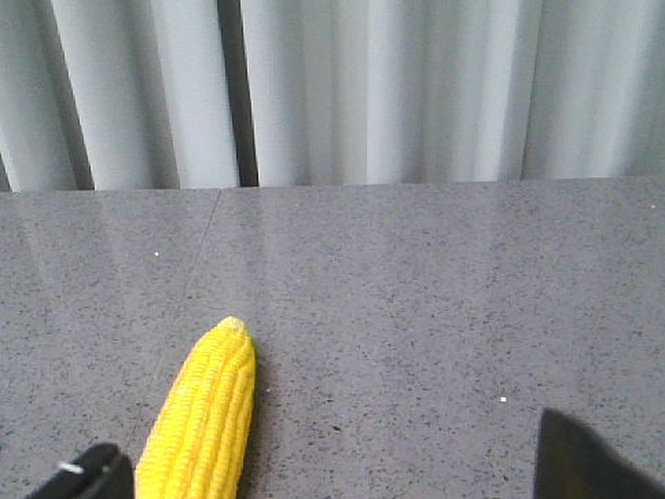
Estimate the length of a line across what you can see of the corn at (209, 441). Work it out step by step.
True size ≈ 4.7 cm
Edges: (153, 430), (243, 449)
Apparent size = √((243 - 153)² + (449 - 430)²) = 92 px
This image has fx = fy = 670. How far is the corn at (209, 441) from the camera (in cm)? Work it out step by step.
Depth = focal length · true size / apparent size = 670 · 4.7 / 92 = 34.2 cm
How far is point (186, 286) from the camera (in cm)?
55.1
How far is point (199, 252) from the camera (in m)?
0.600
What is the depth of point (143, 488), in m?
0.316
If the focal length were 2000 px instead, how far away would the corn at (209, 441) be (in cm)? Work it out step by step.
Depth = focal length · true size / apparent size = 2000 · 4.7 / 92 = 102.2 cm
